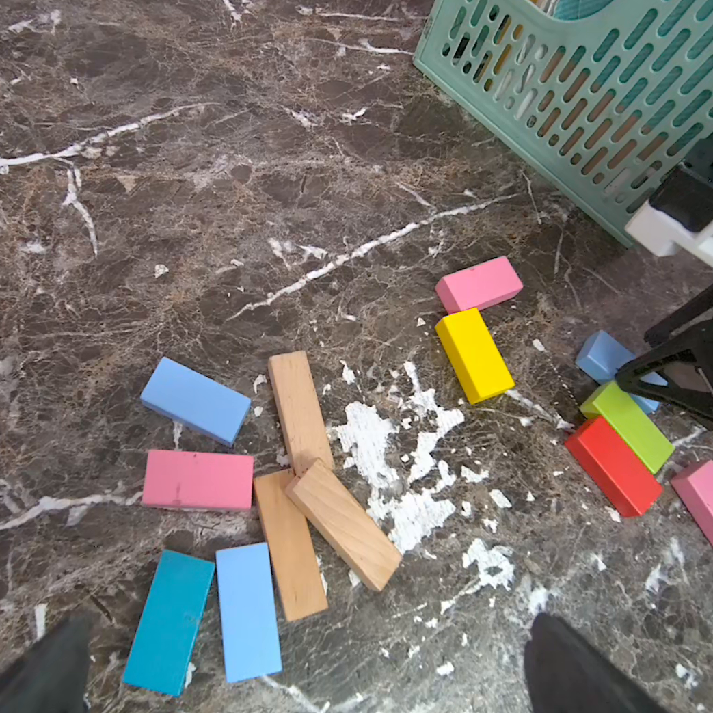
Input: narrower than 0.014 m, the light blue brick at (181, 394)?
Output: No
